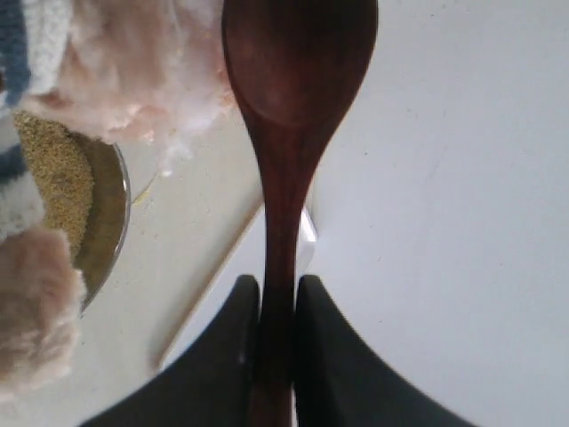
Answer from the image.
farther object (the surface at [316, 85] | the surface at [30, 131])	The surface at [30, 131].
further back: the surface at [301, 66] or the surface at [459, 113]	The surface at [459, 113].
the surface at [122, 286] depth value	13.4 inches.
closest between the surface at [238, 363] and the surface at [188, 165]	The surface at [238, 363].
